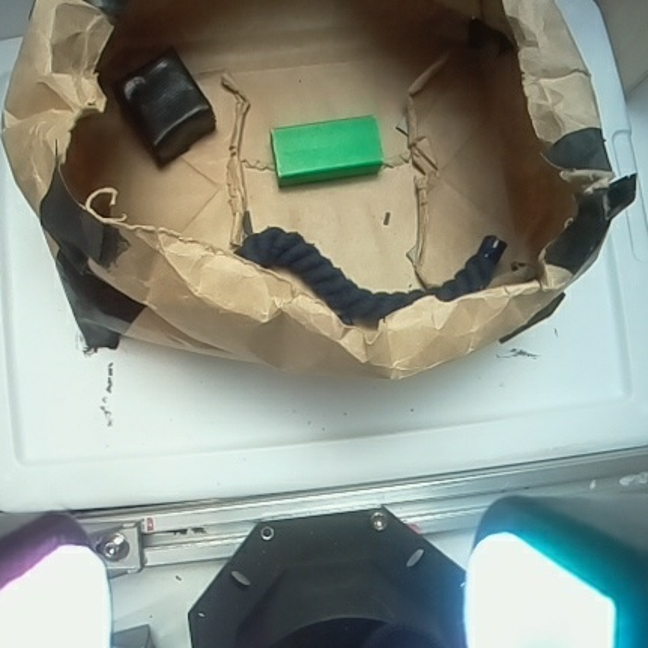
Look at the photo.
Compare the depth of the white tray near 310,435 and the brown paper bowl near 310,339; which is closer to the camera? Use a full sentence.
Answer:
Between the white tray near 310,435 and the brown paper bowl near 310,339, the lens is nearest to the brown paper bowl.
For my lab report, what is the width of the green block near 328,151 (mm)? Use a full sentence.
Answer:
The green block near 328,151 is roughly 33 millimeters across.
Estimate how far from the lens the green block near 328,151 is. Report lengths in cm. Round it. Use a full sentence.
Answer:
From the lens, the green block near 328,151 is about 28 centimeters away.
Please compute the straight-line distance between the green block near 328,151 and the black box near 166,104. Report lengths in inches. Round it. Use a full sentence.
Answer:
The direct distance between the green block near 328,151 and the black box near 166,104 works out to 4 inches.
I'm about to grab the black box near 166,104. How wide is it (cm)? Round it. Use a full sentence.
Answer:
The real width of the black box near 166,104 is roughly 4 centimeters.
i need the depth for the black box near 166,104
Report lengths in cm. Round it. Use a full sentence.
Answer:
Along the camera's viewing axis, the black box near 166,104 is 27 centimeters out.
